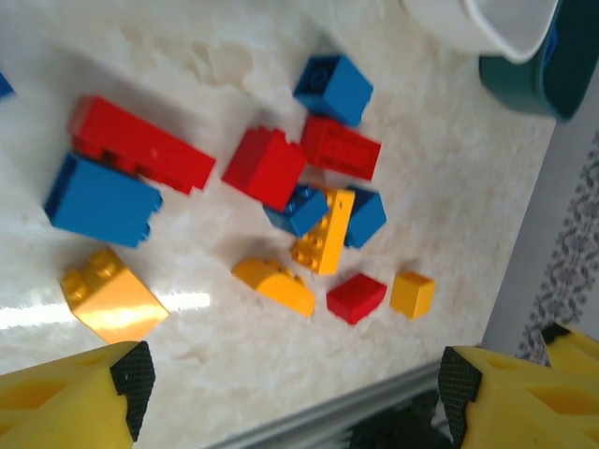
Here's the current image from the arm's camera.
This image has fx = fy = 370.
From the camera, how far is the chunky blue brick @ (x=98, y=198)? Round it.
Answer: 16 cm
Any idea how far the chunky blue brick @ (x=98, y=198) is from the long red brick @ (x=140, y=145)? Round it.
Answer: 3 cm
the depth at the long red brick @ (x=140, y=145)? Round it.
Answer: 17 cm
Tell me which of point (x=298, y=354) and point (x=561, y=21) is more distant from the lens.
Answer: point (x=561, y=21)
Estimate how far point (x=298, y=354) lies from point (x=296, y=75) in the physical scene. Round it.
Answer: 23 cm
